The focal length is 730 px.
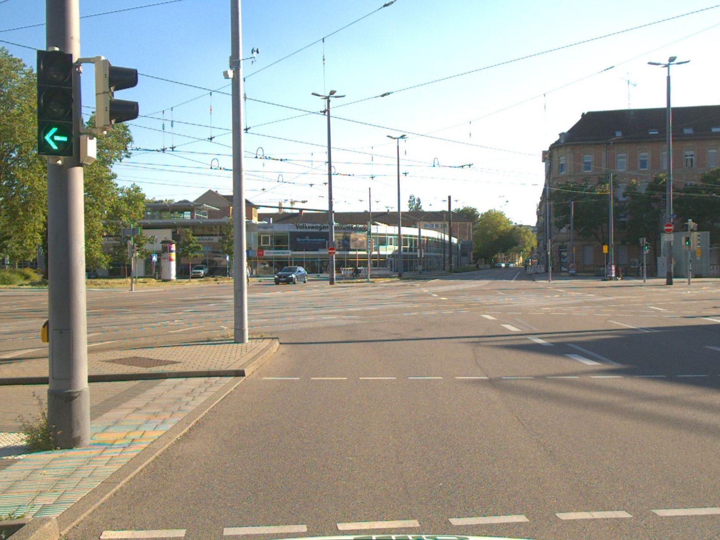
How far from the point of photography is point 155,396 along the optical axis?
861cm

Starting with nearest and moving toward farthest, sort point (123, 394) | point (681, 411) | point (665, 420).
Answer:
point (665, 420) → point (681, 411) → point (123, 394)

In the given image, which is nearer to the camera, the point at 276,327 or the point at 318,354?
the point at 318,354

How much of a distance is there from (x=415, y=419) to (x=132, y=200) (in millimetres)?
75714

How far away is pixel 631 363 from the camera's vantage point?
12122mm

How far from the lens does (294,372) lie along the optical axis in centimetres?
1095

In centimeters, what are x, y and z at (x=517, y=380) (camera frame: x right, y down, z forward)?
(226, 150, 1038)

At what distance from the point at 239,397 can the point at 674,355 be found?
8593 millimetres

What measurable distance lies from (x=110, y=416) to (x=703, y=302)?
27.0 m

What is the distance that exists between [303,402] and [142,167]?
23.5 m

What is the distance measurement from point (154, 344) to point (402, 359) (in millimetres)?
5327

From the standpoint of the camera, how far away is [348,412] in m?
7.81

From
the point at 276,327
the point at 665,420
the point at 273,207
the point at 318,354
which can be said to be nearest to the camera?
the point at 665,420

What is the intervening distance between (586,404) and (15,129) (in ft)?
201

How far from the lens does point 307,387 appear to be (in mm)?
9490

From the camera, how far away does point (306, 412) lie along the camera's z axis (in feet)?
25.6

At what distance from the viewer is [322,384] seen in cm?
966

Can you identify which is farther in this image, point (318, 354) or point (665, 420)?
point (318, 354)

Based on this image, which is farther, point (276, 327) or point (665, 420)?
point (276, 327)

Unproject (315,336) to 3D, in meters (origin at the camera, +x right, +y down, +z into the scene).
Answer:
(-0.98, 1.39, 15.93)

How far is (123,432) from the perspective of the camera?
677cm

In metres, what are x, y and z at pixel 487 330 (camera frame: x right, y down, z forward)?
(3.16, 1.42, 17.92)

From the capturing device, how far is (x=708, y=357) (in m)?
13.0
